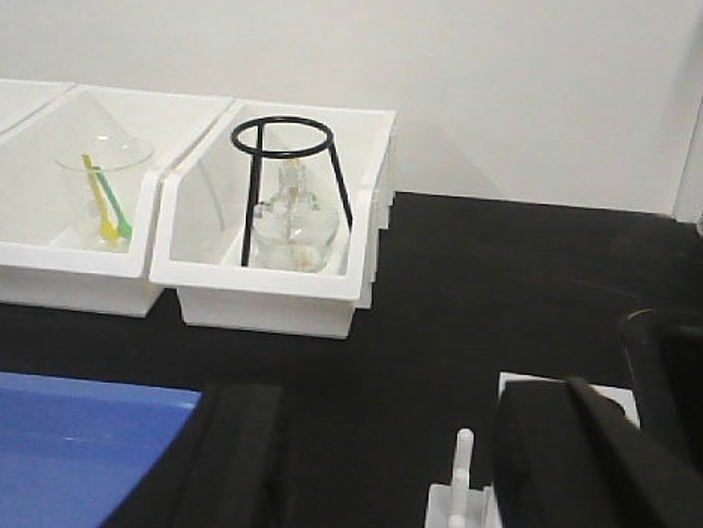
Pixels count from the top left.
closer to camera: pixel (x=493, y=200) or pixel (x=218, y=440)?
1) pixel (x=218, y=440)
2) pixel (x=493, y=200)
1) pixel (x=218, y=440)
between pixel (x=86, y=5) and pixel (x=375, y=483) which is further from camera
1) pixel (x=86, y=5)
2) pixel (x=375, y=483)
1) pixel (x=86, y=5)
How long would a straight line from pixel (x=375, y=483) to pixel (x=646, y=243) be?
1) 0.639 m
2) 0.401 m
2) 0.401 m
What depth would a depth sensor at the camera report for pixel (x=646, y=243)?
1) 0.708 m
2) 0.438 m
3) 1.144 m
1) 0.708 m
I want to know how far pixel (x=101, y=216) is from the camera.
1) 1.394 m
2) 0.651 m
2) 0.651 m
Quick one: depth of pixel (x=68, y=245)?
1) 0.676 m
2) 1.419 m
1) 0.676 m
